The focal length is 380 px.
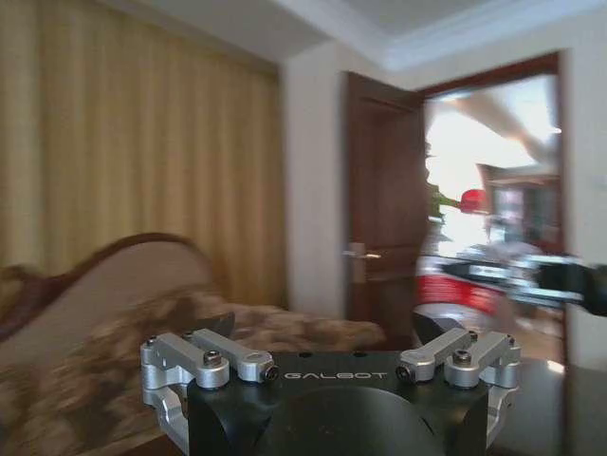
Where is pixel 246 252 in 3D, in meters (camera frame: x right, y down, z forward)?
(-0.445, 0.147, 2.817)

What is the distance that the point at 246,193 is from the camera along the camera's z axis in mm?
2828

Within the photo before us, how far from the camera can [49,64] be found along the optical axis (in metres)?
1.859

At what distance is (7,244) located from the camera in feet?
5.531

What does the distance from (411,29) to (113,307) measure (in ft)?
8.507

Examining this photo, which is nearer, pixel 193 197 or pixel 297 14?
pixel 297 14

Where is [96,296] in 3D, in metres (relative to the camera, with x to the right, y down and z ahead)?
(-0.823, 0.252, 1.461)

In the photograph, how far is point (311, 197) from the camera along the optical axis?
2.425 meters

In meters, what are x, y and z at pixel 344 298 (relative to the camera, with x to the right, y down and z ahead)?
(0.239, 0.398, 2.258)

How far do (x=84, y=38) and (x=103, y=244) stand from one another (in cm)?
111.9

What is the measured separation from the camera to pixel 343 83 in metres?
2.199

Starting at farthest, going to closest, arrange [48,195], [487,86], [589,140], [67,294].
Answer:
[487,86] > [589,140] > [48,195] > [67,294]

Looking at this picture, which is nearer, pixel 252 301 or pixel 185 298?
pixel 185 298

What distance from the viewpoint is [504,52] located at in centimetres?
233.2

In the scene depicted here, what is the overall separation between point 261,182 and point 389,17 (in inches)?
57.41

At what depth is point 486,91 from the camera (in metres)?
2.453

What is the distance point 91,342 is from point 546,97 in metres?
2.663

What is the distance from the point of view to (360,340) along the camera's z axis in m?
1.339

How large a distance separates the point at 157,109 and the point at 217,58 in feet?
2.163

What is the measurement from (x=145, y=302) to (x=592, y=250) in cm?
229.7

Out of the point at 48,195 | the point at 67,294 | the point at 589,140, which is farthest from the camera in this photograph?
the point at 589,140

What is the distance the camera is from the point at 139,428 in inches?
48.78
